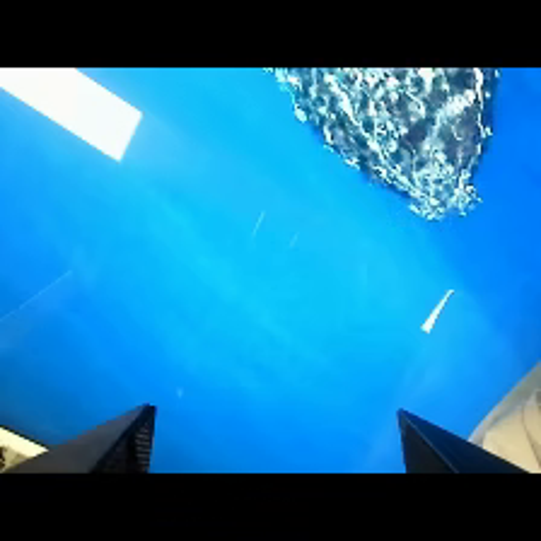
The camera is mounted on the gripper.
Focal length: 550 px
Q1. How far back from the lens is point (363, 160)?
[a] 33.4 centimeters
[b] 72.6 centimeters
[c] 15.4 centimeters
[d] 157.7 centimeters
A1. a

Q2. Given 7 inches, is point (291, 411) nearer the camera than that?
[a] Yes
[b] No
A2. b

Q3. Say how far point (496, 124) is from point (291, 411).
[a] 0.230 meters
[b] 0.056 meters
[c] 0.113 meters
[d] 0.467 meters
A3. a

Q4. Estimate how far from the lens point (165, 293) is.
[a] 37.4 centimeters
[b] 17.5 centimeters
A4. a

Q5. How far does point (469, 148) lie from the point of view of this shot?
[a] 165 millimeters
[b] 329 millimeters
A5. b

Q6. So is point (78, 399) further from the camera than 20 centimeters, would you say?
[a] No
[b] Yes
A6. b

